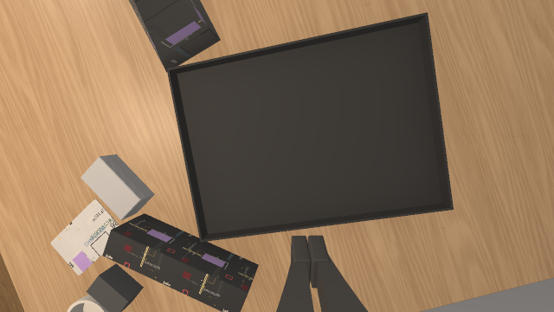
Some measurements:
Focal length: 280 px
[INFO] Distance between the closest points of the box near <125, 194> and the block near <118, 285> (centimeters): 6.9
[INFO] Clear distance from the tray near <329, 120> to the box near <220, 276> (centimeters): 0.7
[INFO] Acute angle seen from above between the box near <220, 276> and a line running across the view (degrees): 22
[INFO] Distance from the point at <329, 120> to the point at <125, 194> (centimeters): 22.8
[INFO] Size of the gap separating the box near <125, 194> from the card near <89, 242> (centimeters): 2.5
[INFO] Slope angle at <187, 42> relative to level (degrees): 90
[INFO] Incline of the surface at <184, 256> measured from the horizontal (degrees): 90
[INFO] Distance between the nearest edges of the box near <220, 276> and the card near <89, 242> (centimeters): 1.6
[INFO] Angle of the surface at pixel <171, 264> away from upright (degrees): 89
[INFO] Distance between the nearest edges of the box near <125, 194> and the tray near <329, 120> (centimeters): 5.2
